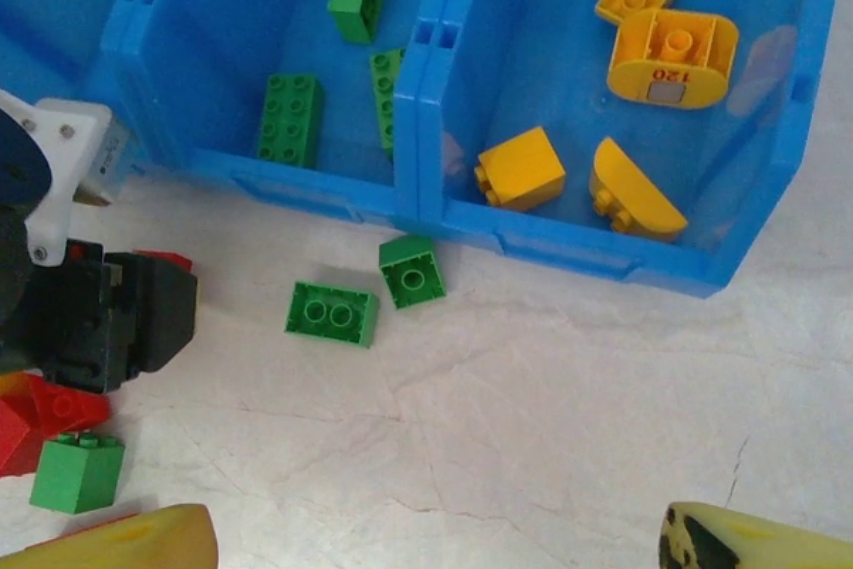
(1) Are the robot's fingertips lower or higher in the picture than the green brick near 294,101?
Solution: In the picture, the robot's fingertips appear lower than the green brick near 294,101.
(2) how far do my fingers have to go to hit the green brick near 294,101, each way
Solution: The fingertips need to go 8.7 centimeters left, 4.3 centimeters up and 30.6 centimeters forward.
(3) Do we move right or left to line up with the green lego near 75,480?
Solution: Left, I think.
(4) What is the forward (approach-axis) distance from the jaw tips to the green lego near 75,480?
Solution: 18.3 centimeters along the approach axis.
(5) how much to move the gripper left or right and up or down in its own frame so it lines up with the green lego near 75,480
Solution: To line the gripper up with the green lego near 75,480 in its own frame, it should move 21.1 centimeters left and 15.6 centimeters down.
